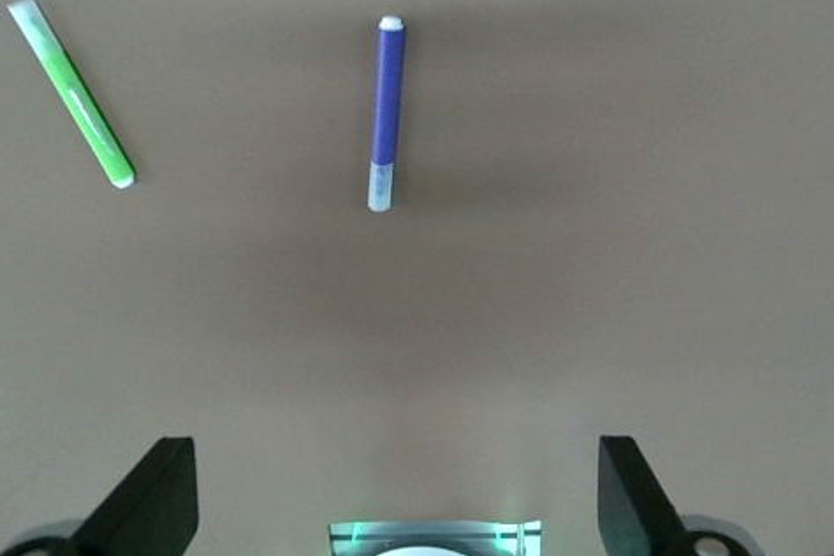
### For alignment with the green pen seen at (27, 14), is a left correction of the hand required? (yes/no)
yes

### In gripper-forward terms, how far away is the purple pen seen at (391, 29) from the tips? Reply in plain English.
About 272 mm, forward only.

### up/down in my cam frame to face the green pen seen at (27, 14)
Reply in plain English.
Move the hand up.

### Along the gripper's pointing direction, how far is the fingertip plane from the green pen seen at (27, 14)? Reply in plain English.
Approx. 276 mm.

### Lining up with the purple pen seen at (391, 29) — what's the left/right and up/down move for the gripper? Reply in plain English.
Adjust 21 mm to the left and 141 mm up.

